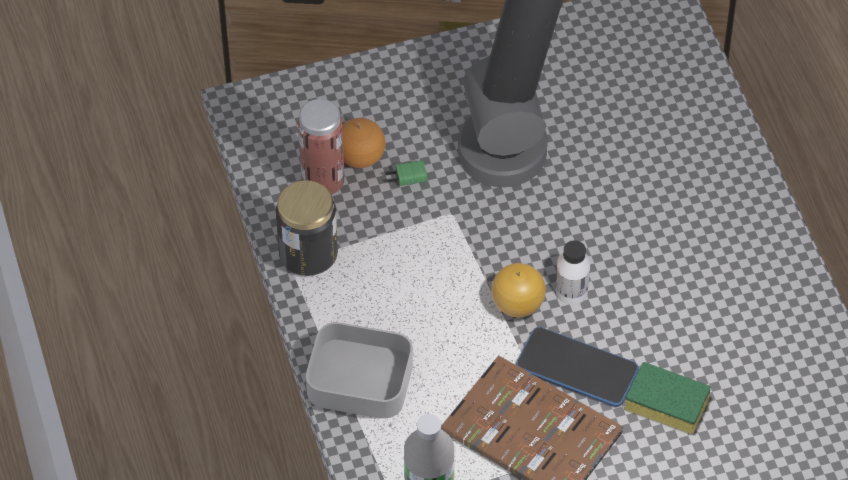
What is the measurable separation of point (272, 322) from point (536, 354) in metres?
1.114

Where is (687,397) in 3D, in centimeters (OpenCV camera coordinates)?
(34.5, 20.6, 372.3)

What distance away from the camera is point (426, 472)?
3.544 meters

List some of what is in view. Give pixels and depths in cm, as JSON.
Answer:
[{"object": "jar", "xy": [306, 228], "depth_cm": 378.5}, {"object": "book", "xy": [531, 426], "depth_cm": 372.0}]

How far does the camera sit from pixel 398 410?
3742mm

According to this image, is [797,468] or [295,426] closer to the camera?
[797,468]

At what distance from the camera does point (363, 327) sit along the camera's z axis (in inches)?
148.69

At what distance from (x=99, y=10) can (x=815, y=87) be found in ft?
4.313

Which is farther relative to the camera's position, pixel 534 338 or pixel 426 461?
pixel 534 338

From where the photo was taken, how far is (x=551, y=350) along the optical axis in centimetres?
379.4

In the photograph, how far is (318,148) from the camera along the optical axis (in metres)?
3.859

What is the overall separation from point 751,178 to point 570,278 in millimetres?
342

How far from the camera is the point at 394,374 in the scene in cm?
377.9

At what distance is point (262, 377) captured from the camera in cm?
476.2

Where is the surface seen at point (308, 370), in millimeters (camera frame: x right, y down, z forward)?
(-152, 171, 3738)

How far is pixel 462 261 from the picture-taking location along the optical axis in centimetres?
388.9

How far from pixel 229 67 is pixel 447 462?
162.3 centimetres

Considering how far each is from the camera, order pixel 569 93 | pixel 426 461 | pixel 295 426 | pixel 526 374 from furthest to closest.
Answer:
1. pixel 295 426
2. pixel 569 93
3. pixel 526 374
4. pixel 426 461
